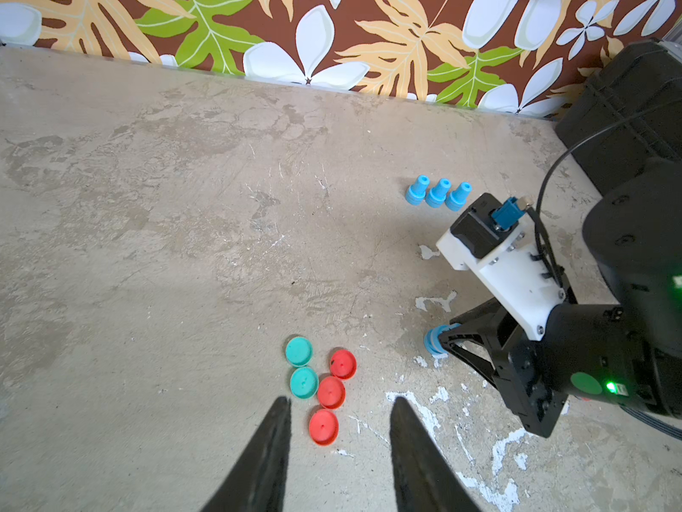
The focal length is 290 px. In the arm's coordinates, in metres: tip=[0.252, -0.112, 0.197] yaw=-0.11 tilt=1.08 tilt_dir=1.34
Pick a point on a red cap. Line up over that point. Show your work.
Red cap: at (322, 422)
Spot straight below the gripper: (291, 442)
Offset right in the image: about 0.026 m
Offset up in the image: about 0.015 m
Image right, in the arm's axes = (cos(yaw), sin(yaw)) = (cos(-0.11), sin(-0.11)) = (0.994, -0.110)
Image up, in the arm's axes = (-sin(yaw), cos(yaw)) = (0.110, 0.994)
Move = offset right * image right + offset up * image up = 0.026 * (0.994, -0.110) + 0.015 * (0.110, 0.994) = (0.027, 0.012) m
Goal = tip + move = (0.252, -0.112) + (0.027, 0.012) = (0.279, -0.100) m
Length of the move = sqrt(0.027^2 + 0.012^2) = 0.030 m
Already lined up (within 0.02 m)? 0.030 >= 0.02, so no
